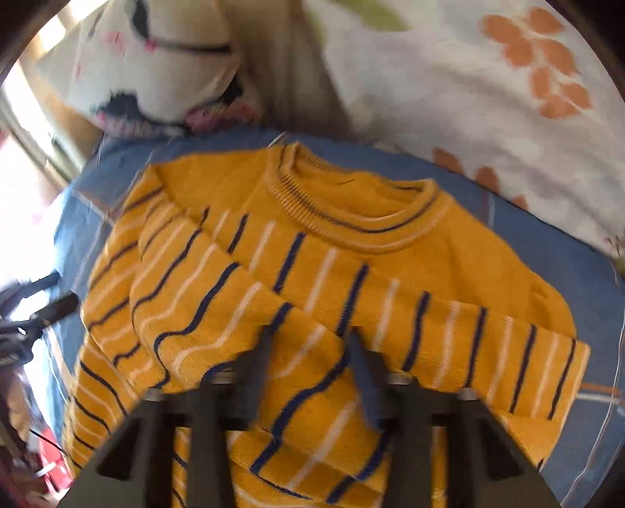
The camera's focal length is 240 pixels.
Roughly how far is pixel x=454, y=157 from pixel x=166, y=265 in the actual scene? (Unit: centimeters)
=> 22.5
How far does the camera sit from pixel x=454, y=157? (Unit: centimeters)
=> 14.9
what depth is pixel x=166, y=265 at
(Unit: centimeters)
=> 13.8
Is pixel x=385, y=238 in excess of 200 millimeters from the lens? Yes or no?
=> no
